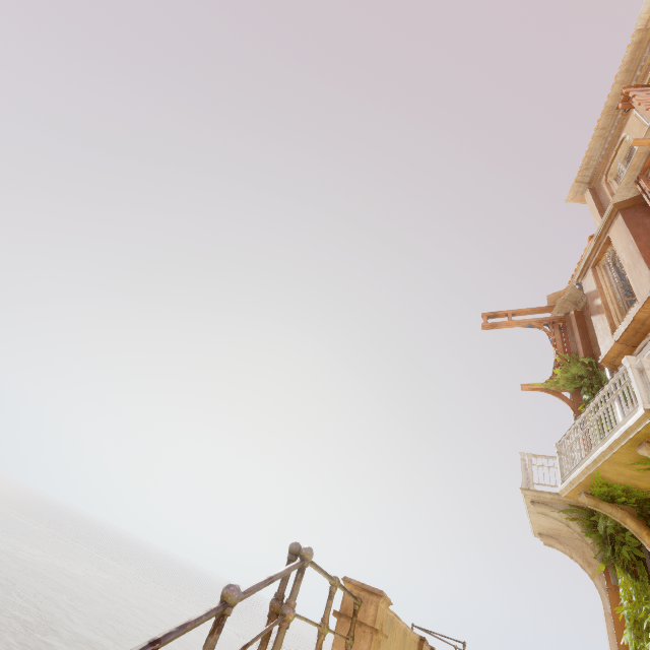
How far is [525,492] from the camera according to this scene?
367 inches

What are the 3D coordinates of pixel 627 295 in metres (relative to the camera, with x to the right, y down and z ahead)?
(8.82, -0.87, 9.48)

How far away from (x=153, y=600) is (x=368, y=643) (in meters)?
95.3

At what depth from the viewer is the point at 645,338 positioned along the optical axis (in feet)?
26.2

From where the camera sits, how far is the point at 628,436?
5.32 metres

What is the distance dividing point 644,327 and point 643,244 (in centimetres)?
224

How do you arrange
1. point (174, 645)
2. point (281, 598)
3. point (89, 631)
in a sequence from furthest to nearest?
point (174, 645) > point (89, 631) > point (281, 598)

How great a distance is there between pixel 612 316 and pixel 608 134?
7.50 meters

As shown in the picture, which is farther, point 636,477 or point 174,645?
point 174,645

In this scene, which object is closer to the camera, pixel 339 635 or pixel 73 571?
pixel 339 635

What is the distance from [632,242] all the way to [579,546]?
30.2ft

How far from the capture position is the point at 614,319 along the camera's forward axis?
9.25 m

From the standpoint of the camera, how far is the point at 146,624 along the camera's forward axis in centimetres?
4881

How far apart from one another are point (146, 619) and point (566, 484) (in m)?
70.9

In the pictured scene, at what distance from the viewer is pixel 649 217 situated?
29.2ft

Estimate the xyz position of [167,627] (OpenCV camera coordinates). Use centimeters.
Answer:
(-2568, 4913, 5284)

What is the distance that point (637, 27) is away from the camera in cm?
1005

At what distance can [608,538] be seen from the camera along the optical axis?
24.7 ft

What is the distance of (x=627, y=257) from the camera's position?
8898 mm

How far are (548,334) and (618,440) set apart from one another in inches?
342

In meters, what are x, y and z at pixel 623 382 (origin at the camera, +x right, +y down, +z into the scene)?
(5.28, 1.02, 5.76)

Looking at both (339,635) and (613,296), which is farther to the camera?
(613,296)

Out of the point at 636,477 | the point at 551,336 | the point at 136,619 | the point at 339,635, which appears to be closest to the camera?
the point at 339,635
